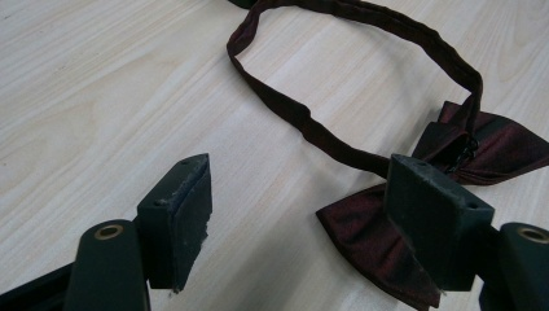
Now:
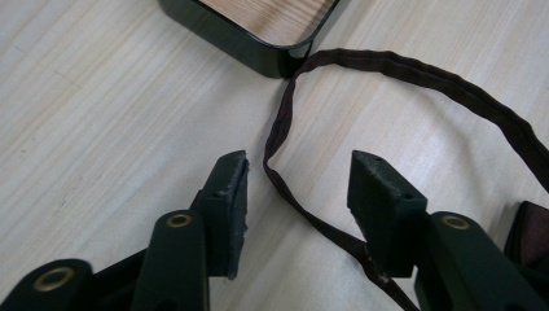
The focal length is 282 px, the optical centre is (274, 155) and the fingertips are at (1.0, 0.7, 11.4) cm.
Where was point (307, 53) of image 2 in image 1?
out of view
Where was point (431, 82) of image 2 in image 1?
[368, 16]
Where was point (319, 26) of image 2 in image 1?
out of view
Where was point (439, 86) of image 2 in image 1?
[374, 19]
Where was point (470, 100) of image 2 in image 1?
[397, 26]
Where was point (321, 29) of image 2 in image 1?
out of view
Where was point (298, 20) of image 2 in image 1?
out of view
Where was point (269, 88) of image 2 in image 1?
[241, 16]
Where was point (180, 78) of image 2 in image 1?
[175, 2]
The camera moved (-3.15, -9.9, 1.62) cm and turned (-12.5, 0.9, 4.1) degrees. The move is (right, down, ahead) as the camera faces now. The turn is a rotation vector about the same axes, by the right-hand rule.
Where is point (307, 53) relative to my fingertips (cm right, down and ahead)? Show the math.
Same point in image 1: out of view, so can't triangulate
Estimated depth ≈ 14.1 cm
Right of the camera = (x - centre x) × depth / focal length = (307 - 274) × 14.1 / 282 = 1.7 cm
Down from the camera = (y - centre y) × depth / focal length = (53 - 155) × 14.1 / 282 = -5.1 cm
From the fingertips = (right, down, depth) - fingertips = (1.7, -5.1, 14.1) - (1.0, 0.7, 11.4) = (0.7, -5.8, 2.7) cm
Is that point where the fingertips would close? no
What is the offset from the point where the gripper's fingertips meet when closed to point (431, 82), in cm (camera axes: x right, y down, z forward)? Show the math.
Same point in image 1: (368, 16)
Lens distortion: small
With the camera's turn undone = (368, 16) rotated by (12.5, -0.9, -4.1) degrees = (363, -78)
Disparity in y = -78 - 82 = -160 px
Pixels from centre = -78 - 155 = -233 px
Depth = (focal length × move down - pixels from centre × move ahead) / disparity = (282 × (-9.9) - (-233) × 1.62) / (-160) = (-2791.8 - (-377.46)) / (-160) = -2414.34 / (-160) = 15.1 cm
Right of the camera = (x - centre x) × depth / focal length = (431 - 274) × 15.1 / 282 = 8.4 cm
Down from the camera = (y - centre y) × depth / focal length = (82 - 155) × 15.1 / 282 = -3.9 cm
From the fingertips = (right, down, depth) - fingertips = (8.4, -3.9, 15.1) - (1.0, 0.7, 11.4) = (7.4, -4.6, 3.7) cm
Is that point where the fingertips would close? no
